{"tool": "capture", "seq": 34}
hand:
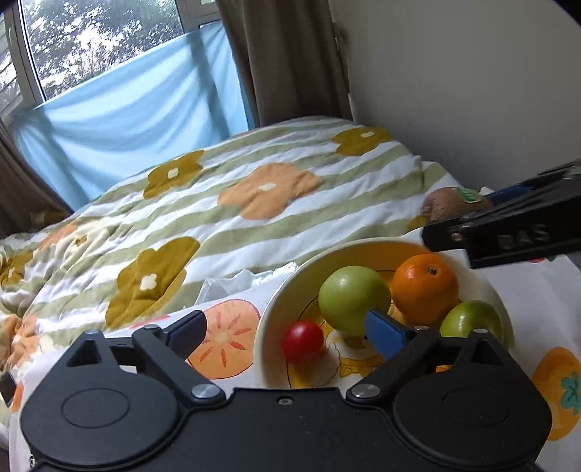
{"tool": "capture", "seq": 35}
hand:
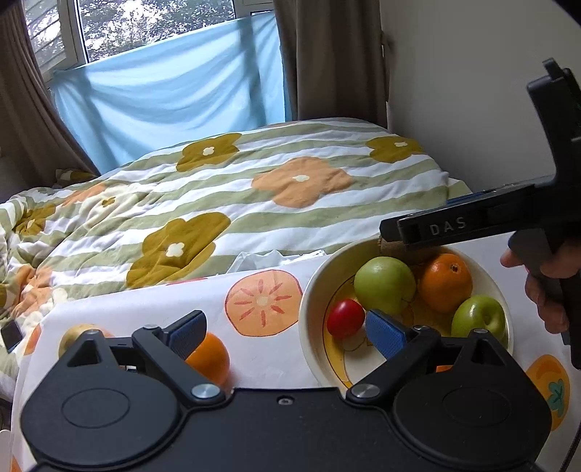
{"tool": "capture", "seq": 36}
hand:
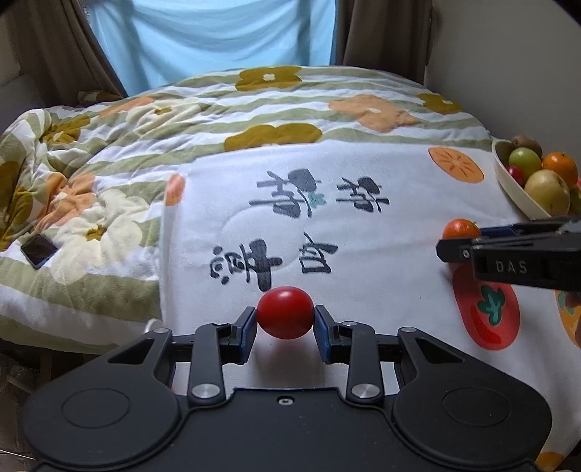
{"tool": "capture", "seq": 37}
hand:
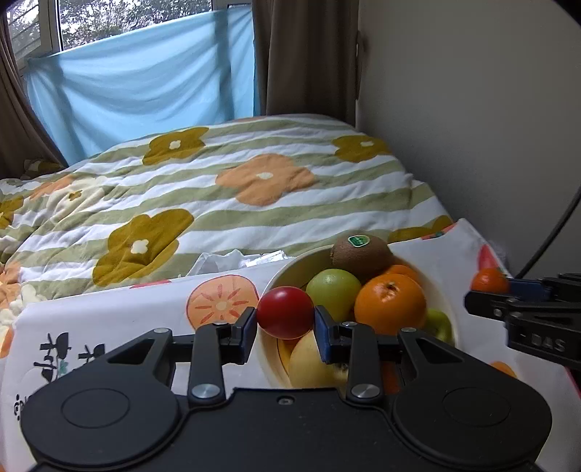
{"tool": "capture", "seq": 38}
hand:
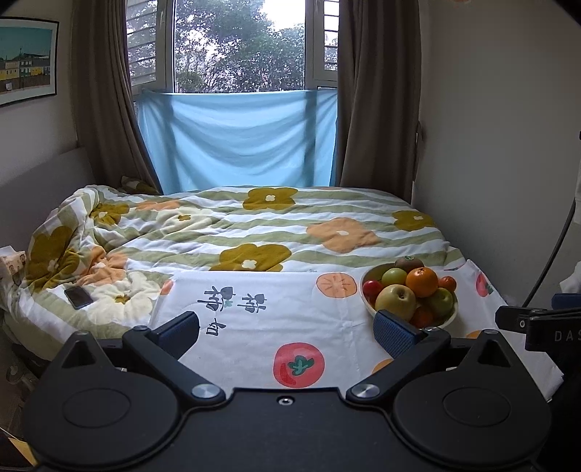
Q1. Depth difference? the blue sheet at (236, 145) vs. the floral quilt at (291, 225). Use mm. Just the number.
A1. 487

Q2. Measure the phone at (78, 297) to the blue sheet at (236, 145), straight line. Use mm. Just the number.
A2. 1291

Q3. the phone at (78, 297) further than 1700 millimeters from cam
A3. no

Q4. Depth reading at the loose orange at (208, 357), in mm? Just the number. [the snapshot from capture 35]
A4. 193

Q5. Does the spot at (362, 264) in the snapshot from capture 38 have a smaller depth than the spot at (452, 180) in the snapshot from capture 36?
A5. no

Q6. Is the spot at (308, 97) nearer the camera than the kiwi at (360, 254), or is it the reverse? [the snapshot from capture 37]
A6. kiwi at (360, 254)

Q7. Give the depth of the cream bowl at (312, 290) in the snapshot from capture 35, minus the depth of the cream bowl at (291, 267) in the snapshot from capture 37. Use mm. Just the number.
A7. -42

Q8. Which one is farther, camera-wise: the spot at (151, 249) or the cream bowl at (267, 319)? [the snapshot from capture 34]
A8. spot at (151, 249)

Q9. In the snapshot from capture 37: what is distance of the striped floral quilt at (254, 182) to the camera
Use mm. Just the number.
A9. 765

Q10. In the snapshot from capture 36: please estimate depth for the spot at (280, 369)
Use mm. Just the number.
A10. 156

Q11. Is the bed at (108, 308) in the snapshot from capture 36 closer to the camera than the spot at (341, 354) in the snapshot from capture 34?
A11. no

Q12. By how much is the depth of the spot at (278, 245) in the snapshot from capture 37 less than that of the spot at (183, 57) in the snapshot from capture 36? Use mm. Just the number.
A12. 478

